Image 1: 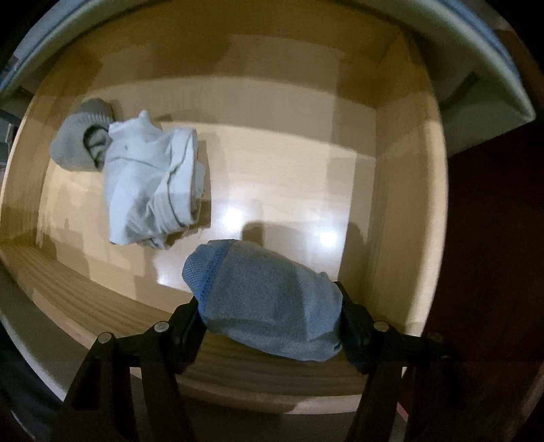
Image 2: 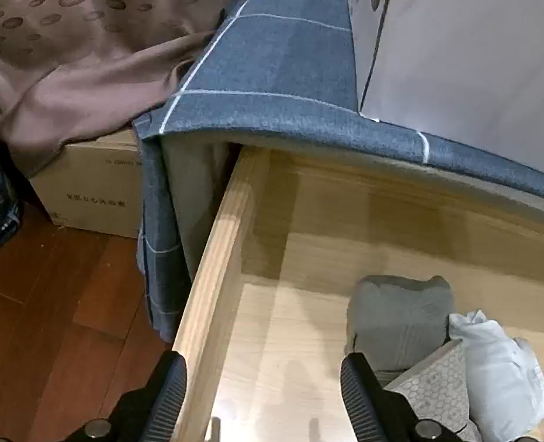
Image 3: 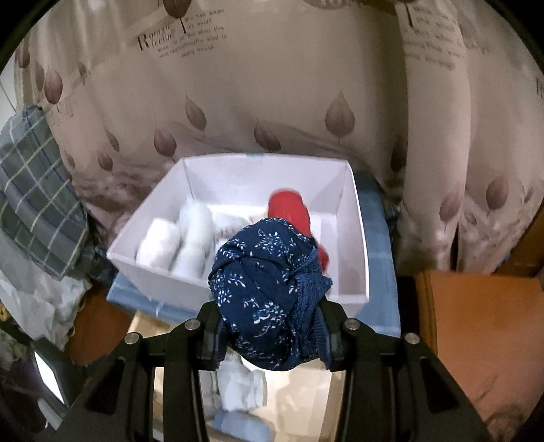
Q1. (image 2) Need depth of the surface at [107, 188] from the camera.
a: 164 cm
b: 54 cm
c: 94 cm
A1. b

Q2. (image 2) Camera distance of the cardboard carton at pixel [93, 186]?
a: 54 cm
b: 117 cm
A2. a

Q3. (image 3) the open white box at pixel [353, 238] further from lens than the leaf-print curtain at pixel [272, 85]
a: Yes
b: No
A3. b

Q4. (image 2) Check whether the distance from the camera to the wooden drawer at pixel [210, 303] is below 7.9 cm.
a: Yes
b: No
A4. b

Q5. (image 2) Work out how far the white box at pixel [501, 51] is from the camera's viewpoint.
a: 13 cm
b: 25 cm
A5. a

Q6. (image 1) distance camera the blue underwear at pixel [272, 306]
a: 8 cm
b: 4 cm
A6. a

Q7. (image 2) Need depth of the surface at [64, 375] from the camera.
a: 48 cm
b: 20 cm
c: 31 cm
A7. a

